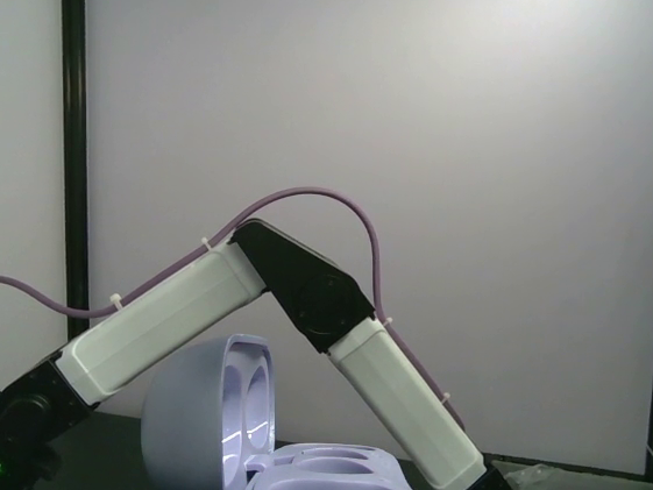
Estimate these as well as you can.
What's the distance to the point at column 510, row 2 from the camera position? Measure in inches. 29.8 inches
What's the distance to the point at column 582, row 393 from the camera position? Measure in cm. 77.6 centimetres
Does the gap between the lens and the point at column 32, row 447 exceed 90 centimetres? no
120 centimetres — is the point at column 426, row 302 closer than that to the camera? yes
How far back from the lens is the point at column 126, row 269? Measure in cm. 98.1 centimetres
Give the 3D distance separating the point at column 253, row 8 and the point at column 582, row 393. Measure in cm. 82.8 centimetres
